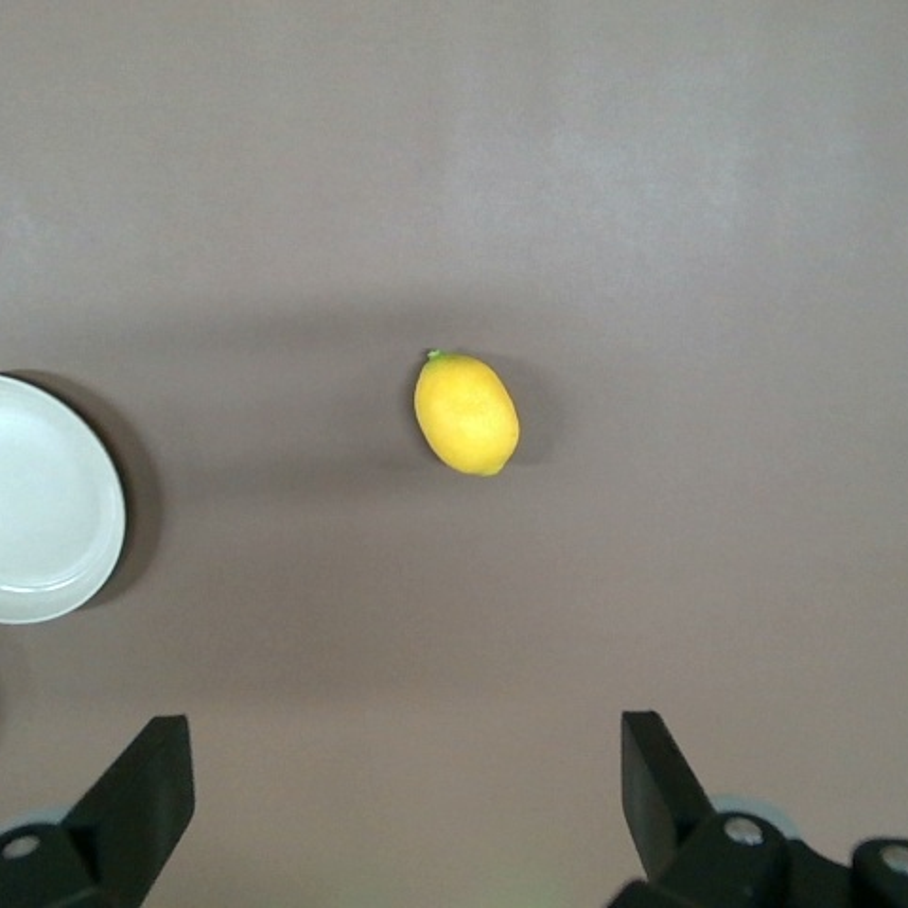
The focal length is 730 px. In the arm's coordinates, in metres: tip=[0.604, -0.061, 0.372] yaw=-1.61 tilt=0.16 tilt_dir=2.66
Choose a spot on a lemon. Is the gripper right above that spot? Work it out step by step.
Lemon: pixel (466, 415)
Spot straight below the gripper: (468, 423)
Offset right in the picture ≈ -0.002 m
Offset up in the picture ≈ 0.006 m
Picture right, in the arm's axes = (cos(yaw), sin(yaw)) = (cos(-1.61), sin(-1.61)) = (-0.039, -0.999)
Picture up, in the arm's axes = (-sin(yaw), cos(yaw)) = (0.999, -0.039)
Move = offset right × picture right + offset up × picture up = -0.002 × (-0.039, -0.999) + 0.006 × (0.999, -0.039) = (0.006, 0.002) m
Target = tip + move = (0.604, -0.061) + (0.006, 0.002) = (0.610, -0.059) m
Distance to move = √(0.006² + 0.002²) = 0.006 m
Lined up (within 0.02 m)? 0.006 < 0.02, so yes
